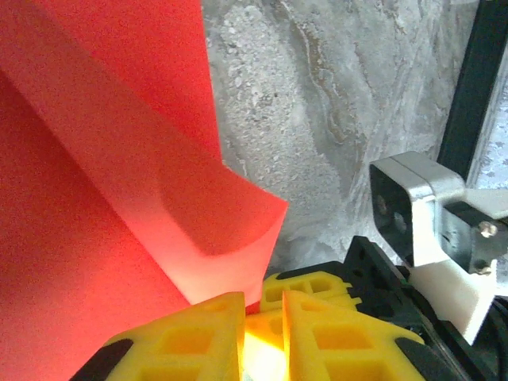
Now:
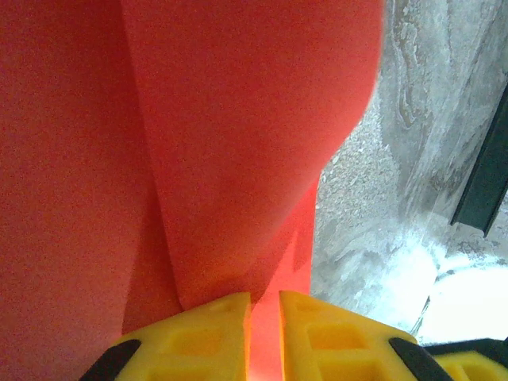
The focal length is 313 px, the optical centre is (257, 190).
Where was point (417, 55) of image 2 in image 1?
[337, 90]
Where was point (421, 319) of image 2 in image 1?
hidden
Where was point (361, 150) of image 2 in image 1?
[298, 154]
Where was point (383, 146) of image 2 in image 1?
[319, 154]
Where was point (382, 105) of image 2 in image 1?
[311, 123]
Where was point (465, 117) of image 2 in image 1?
[403, 141]
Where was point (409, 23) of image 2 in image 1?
[325, 69]
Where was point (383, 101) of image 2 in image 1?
[312, 121]
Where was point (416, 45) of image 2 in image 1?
[334, 83]
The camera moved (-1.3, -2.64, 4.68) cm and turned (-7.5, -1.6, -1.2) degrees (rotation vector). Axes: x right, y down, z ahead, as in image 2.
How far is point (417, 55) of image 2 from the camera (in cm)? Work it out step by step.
Same point in image 1: (337, 90)
Lens distortion: small
Without the rotation = (337, 90) rotated by (7.5, 1.6, 1.2) degrees = (354, 44)
Shift in x = 354 - 417 = -63 px
Pixels from centre = 354 - 257 = 97 px
Depth = (focal length · move right - pixels from centre · move ahead) / shift = (313 · (-1.3) - 97 · 4.68) / (-63) = (-406.9 - 453.96) / (-63) = -860.86 / (-63) = 13.7 cm
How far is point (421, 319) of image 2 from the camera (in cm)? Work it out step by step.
Same point in image 1: hidden, so can't triangulate
Estimated depth ≈ 64.3 cm
